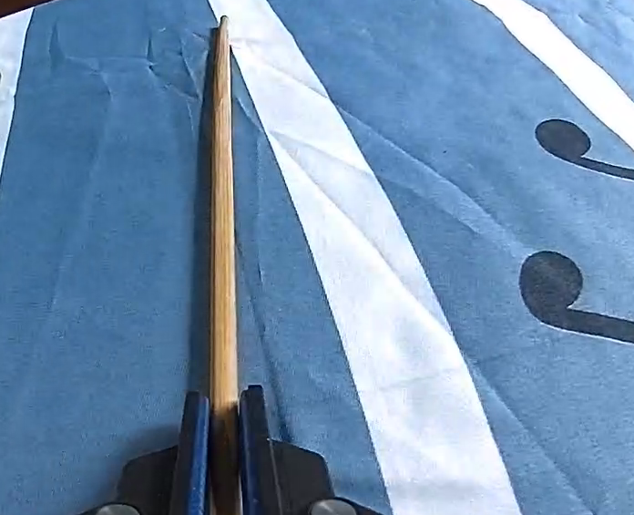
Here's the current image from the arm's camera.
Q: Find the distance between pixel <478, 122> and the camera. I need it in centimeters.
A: 19.8 cm.
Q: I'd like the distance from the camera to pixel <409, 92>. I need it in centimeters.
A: Depth: 21.0 cm.
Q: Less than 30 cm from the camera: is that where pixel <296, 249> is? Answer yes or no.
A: yes
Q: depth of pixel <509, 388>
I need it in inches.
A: Looks like 5.2 in.
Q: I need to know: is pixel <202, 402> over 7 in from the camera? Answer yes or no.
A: no
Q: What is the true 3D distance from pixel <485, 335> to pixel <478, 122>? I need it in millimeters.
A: roughly 91 mm
